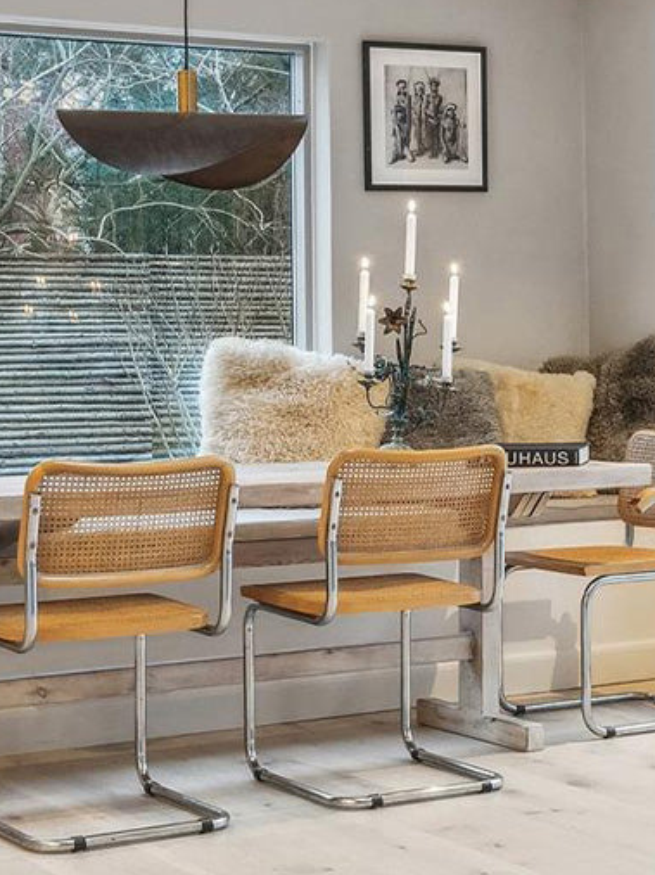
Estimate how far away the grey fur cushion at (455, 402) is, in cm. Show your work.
Endpoints: (410, 409), (498, 409)
Actual size ≈ 27.6 cm
Size in pixels = 498 - 410 = 88 px
Focal length ≈ 1870 px
Distance from the camera = focal length · actual size / size in pixels = 1870 · 27.6 / 88 = 586.5 cm
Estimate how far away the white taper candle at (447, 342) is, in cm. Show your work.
Endpoints: (449, 301), (445, 383)
Actual size ≈ 20.3 cm
Size in pixels = √((449 - 445)² + (383 - 301)²) = 82 px
Distance from the camera = focal length · actual size / size in pixels = 1870 · 20.3 / 82 = 462.9 cm
